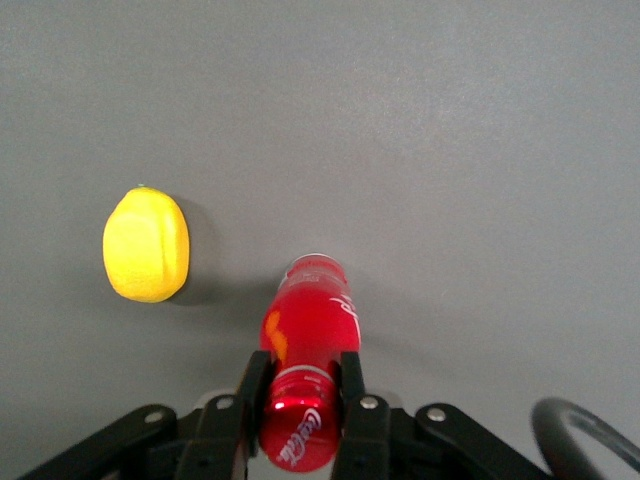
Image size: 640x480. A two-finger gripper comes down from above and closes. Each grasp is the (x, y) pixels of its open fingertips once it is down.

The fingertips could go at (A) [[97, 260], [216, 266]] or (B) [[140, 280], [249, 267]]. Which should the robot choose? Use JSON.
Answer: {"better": "A", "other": "finger_hits_object"}

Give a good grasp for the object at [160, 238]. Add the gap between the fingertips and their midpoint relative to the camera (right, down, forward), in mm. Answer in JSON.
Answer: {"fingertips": [[135, 181], [163, 305]], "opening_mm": 90, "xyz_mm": [-123, 3, 271]}

